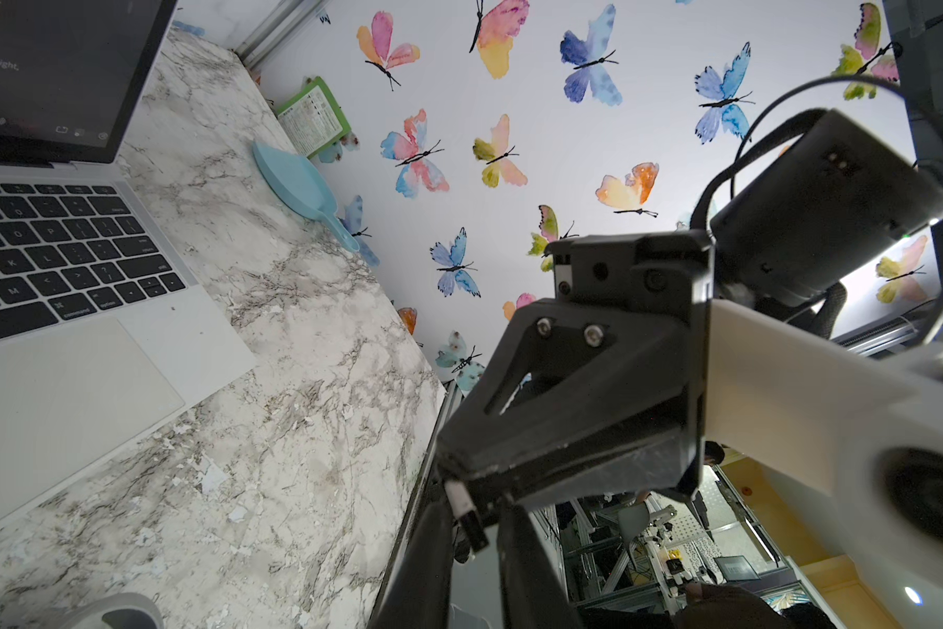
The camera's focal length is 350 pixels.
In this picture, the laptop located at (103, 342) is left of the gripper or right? left
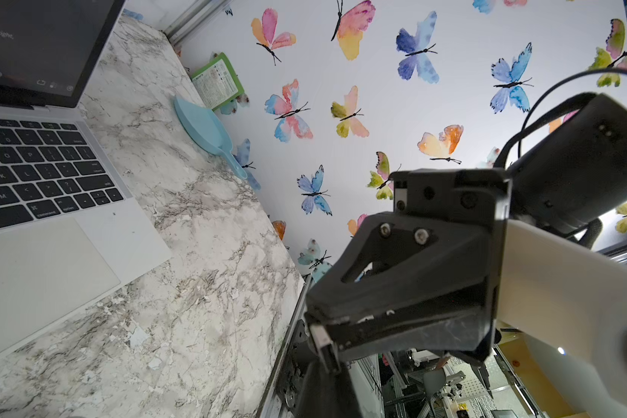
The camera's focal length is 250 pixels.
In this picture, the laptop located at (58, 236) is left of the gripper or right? left
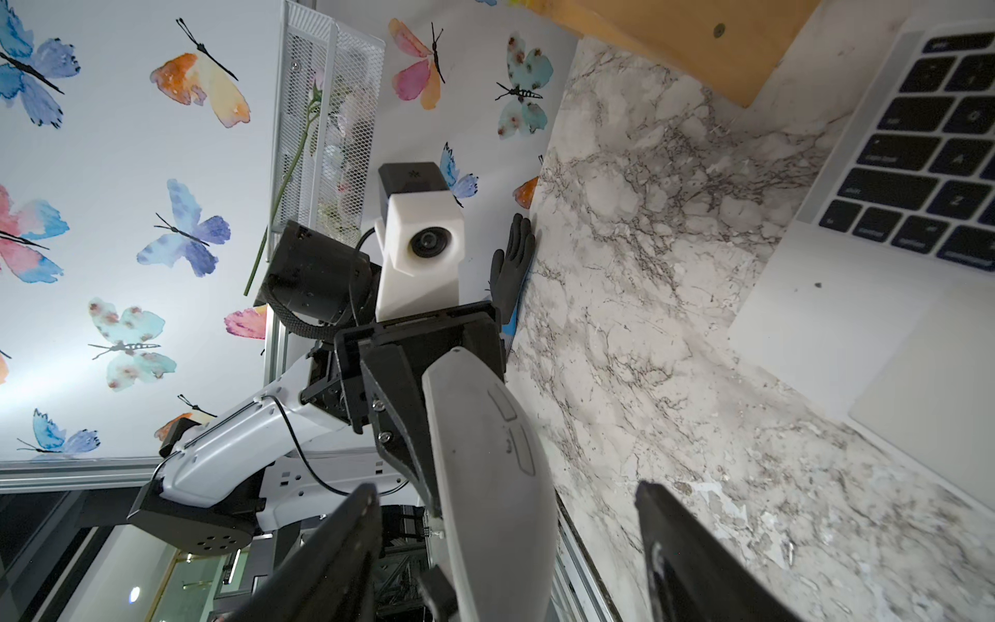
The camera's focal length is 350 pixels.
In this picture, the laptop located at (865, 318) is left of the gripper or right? right
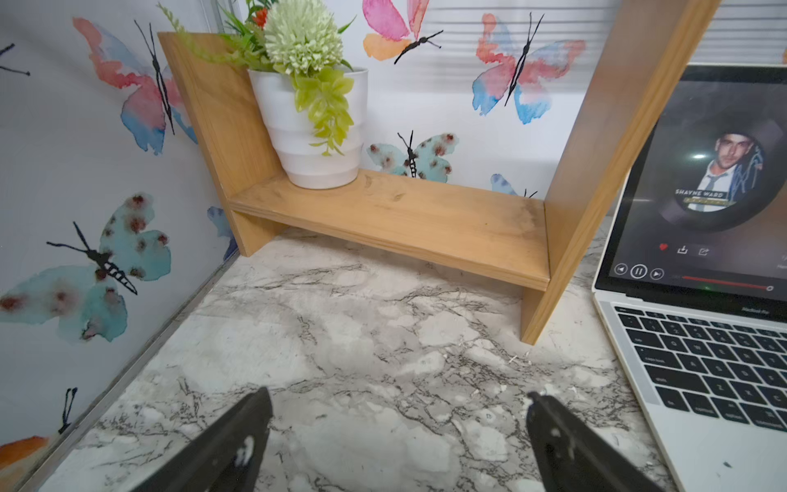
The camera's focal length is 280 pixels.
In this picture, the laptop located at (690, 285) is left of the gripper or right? right
